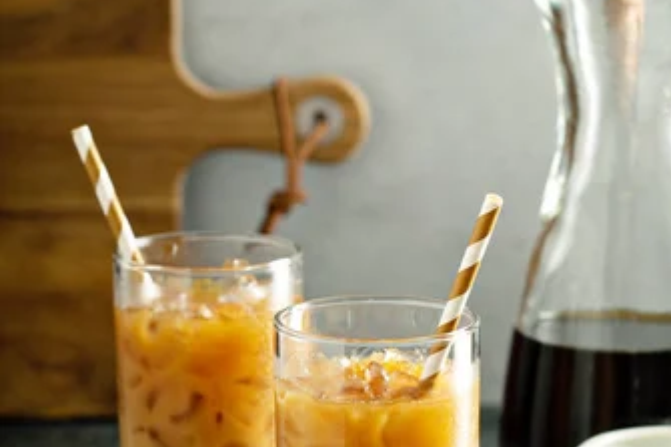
Input: Please tell me the depth of the striped paper straw at x=463, y=285 as seen from the camera. I need it in centimetres. Answer in JSON.
Output: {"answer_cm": 93.0}
Input: How far off is the glass carafe at x=615, y=241 from the striped paper straw at x=463, y=285, in centimetres? Answer in JSON.
Output: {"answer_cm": 14.9}
Input: Report the depth value at the spot at pixel x=233, y=151. I need it in centimetres. Answer in JSON.
Output: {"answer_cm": 132.7}
Input: What's the depth to the glass carafe at x=615, y=241, in centimetres? Answer in JSON.
Output: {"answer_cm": 106.6}
Input: Estimate how far the spot at pixel x=619, y=305 lies from the spot at pixel x=337, y=51 in the physical scene. I need it in centimetres. Answer in JSON.
Output: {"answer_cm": 30.8}
Input: Let me know whether the spot at pixel x=149, y=403 is farther from the camera than 80 cm. Answer in JSON.
Output: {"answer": true}
Input: Between the spot at pixel x=619, y=305 and the spot at pixel x=337, y=51, how much farther out is the latter, in centimetres? Answer in JSON.
Output: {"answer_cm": 26.5}
